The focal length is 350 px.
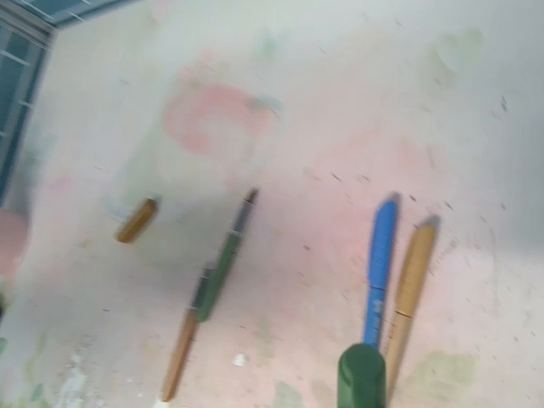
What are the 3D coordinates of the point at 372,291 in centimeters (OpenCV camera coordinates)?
(7.0, 5.6, 22.8)

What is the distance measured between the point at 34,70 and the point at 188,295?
24.30 inches

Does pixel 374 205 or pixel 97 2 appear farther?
pixel 97 2

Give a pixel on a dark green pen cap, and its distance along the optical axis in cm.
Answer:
[360,379], 8.0 cm

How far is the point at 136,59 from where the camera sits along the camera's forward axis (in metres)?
0.53

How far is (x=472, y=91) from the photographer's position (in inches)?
8.96

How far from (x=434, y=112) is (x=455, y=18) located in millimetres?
74

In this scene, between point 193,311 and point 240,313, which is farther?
point 193,311

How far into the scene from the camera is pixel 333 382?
0.783 ft

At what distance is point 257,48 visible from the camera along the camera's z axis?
385 millimetres

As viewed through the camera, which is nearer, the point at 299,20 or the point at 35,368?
the point at 299,20

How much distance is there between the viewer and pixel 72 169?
1.837 feet

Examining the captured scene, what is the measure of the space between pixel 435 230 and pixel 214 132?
25.4cm

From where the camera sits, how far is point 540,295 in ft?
0.56

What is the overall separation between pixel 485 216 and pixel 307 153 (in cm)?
15.6

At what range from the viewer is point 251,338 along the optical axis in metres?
0.29

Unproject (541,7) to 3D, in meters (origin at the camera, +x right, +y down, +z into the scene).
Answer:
(0.185, -0.128, 0.212)

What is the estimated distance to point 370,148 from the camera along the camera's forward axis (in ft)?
0.88
